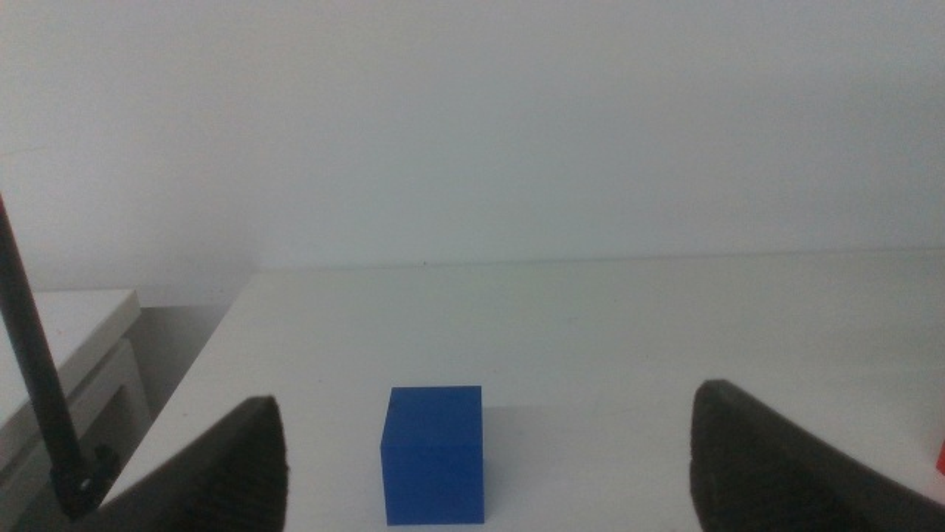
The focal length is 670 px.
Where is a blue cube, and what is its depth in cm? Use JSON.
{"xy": [434, 454], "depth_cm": 32.0}
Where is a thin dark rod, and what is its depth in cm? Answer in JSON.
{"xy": [37, 370], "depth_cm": 40.8}
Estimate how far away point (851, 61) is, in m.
0.583
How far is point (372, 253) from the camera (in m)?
0.641
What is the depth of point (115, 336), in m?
0.598
